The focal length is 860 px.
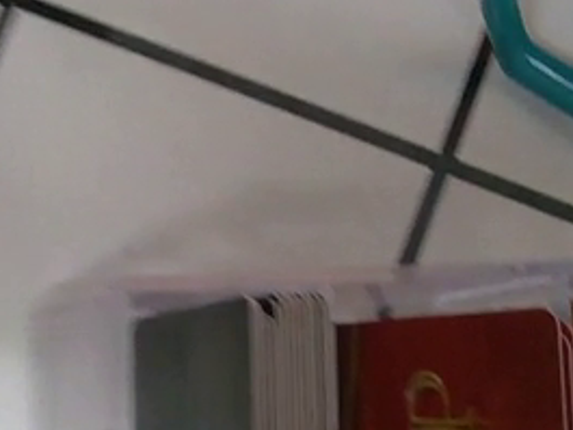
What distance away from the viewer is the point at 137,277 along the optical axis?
0.176 m

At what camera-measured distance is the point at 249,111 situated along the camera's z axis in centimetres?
18.6

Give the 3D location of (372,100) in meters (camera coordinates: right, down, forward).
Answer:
(0.018, -0.024, 0.190)

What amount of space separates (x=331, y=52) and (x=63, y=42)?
58 millimetres

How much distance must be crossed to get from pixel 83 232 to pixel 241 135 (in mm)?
39

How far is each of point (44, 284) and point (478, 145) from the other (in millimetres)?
97

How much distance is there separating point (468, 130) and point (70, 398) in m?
0.102

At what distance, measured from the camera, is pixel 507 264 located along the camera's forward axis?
18.7cm

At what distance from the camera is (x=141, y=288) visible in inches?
6.93

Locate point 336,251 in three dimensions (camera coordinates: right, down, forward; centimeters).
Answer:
(1.0, 0.8, 18.3)

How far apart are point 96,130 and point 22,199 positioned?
22 mm

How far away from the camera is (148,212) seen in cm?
17.9

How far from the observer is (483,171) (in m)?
0.191

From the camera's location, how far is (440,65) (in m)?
0.194

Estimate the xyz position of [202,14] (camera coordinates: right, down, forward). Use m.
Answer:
(-0.019, -0.043, 0.189)

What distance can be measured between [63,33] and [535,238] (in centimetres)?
11.0

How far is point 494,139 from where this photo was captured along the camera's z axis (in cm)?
19.2

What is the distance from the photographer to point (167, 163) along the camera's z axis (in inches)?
7.15
